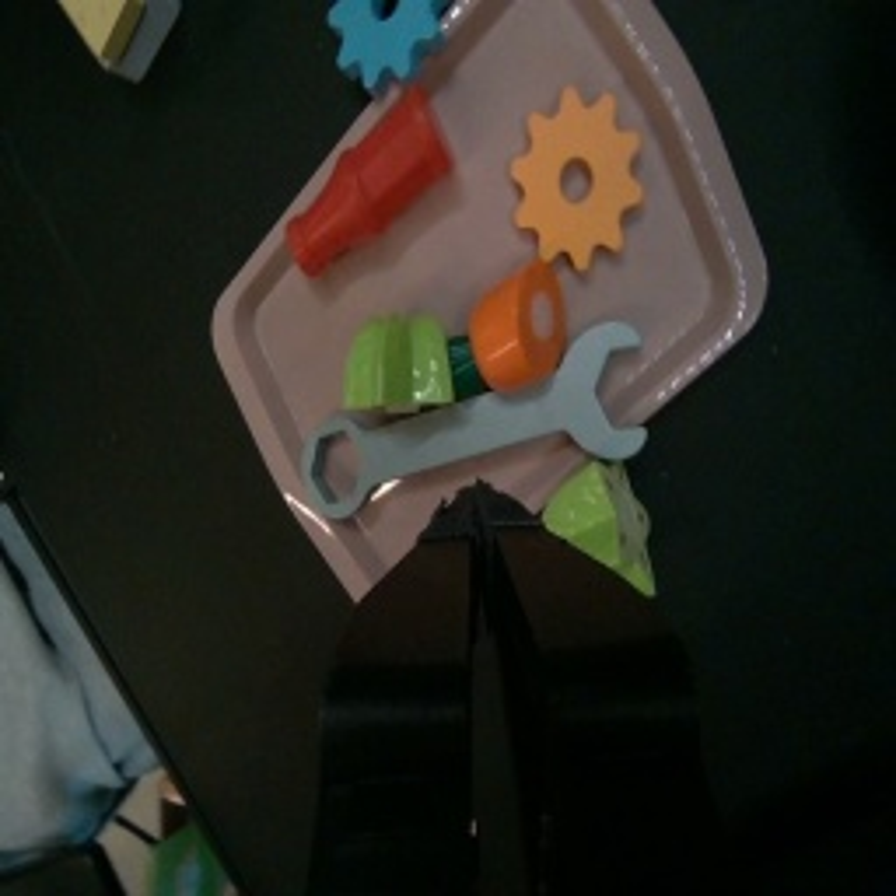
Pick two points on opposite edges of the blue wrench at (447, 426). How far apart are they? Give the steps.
Actual size ~ 13.7 cm
Edges: (302, 457), (593, 395)
Size in pixels = sqrt((593 - 302)**2 + (457 - 395)**2) = 298 px
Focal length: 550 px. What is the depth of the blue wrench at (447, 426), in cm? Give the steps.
Depth = focal length * actual size / size in pixels = 550 * 13.7 / 298 = 25.3 cm
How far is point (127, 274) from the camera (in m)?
0.285
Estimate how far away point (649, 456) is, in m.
0.240
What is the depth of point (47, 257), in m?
0.293
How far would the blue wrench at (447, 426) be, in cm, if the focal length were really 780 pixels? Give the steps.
Depth = focal length * actual size / size in pixels = 780 * 13.7 / 298 = 35.9 cm
